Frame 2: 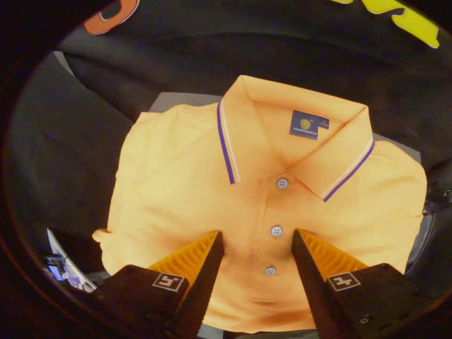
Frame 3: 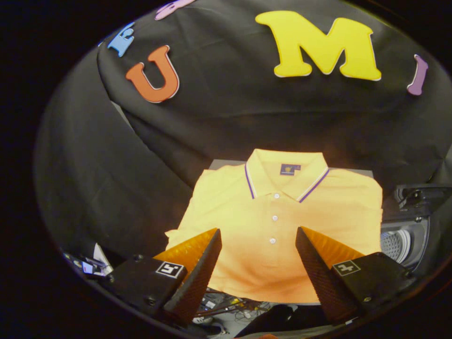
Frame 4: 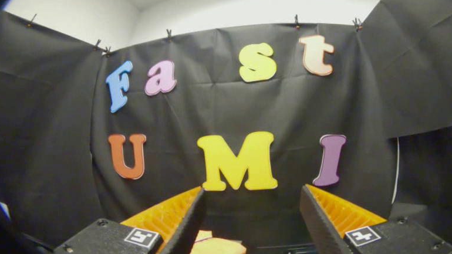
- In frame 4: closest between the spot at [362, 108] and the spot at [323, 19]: The spot at [362, 108]
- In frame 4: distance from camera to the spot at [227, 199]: 33.7 in
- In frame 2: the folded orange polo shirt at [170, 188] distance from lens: 5.7 in
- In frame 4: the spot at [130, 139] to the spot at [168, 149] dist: 11.6 in
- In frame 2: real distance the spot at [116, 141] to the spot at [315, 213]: 38.4 in
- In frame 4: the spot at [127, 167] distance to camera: 40.7 in
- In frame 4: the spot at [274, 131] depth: 33.6 in
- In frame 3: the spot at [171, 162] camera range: 40.2 in
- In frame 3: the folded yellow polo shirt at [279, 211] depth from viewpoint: 8.6 in
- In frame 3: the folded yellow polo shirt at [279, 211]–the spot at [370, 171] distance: 8.3 in
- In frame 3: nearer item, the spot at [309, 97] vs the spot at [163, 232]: The spot at [309, 97]
